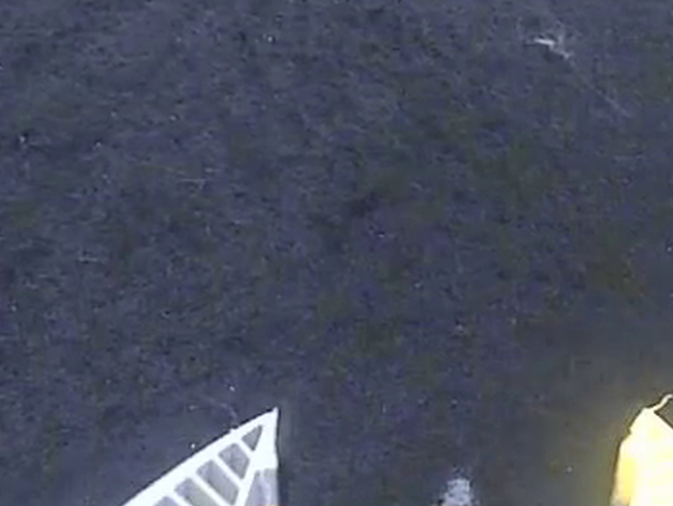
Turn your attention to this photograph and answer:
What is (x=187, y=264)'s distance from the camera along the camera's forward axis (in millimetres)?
198

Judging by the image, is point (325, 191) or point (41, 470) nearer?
point (41, 470)

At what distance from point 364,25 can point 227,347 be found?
0.106 metres

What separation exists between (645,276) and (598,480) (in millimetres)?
65

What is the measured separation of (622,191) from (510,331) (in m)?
0.066

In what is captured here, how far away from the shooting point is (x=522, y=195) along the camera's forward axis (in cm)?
24.1

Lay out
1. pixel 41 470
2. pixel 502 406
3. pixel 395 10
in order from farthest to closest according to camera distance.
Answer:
pixel 395 10
pixel 502 406
pixel 41 470

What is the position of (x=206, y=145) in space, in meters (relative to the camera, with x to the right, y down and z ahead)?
(-0.031, -0.026, 0.214)

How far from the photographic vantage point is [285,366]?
19.4 cm

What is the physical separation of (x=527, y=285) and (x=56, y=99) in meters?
0.123

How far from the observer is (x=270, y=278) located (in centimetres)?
20.3

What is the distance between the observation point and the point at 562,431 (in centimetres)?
21.2

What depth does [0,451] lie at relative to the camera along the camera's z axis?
6.59 inches

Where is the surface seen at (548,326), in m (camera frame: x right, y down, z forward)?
(0.055, 0.019, 0.224)

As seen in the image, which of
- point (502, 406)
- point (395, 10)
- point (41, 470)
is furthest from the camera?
point (395, 10)

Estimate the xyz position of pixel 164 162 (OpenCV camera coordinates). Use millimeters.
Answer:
(-40, -21, 208)

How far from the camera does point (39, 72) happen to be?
20.8 cm

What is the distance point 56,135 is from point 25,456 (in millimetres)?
73

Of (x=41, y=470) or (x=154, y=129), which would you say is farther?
(x=154, y=129)

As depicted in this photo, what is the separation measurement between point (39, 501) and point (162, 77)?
10.4cm

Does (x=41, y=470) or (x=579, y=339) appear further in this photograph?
(x=579, y=339)

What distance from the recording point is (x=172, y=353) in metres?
0.187

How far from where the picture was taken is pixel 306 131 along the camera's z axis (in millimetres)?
226
